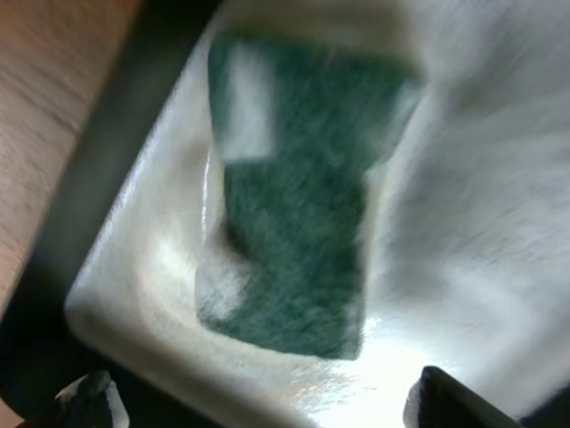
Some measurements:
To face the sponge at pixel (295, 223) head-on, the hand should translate 1 centimetre to the right and 2 centimetres up.
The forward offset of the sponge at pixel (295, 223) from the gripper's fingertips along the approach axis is 4 centimetres.
